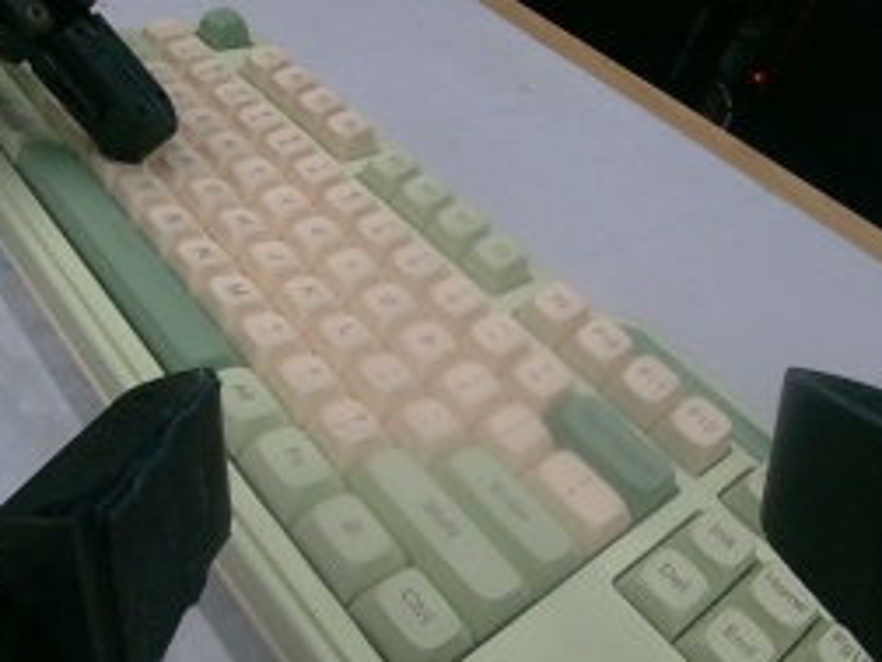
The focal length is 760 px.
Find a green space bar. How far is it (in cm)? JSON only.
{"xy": [187, 345], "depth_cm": 20.0}
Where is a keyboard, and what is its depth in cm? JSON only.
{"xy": [558, 646], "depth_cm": 17.0}
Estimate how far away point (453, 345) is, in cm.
22.1
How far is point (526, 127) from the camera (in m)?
0.423
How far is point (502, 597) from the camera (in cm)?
16.7
